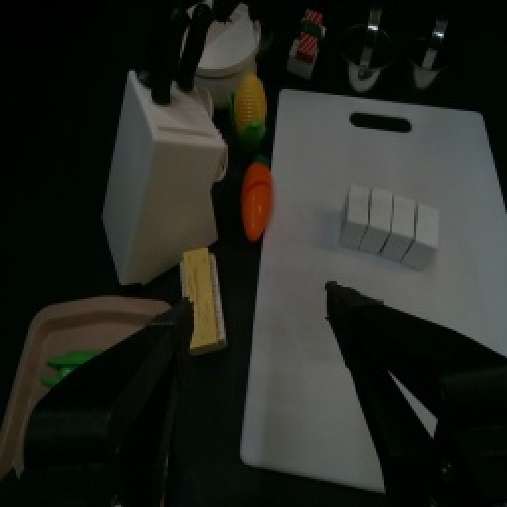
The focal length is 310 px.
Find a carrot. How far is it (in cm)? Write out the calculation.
Pixel: (258, 195)
Endpoints: (240, 202), (272, 202)
Span in the image = 272 − 240 = 32 px
True span ≈ 3.4 cm
Depth = focal length × true span ÷ span in the image = 310 × 3.4 ÷ 32 = 32.9 cm
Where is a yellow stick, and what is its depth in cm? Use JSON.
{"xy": [202, 298], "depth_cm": 28.2}
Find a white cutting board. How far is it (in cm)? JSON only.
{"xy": [349, 416], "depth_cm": 27.2}
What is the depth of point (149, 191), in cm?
25.0
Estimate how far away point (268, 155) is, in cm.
38.5
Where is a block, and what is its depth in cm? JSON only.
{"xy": [159, 169], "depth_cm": 24.1}
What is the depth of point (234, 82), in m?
0.393
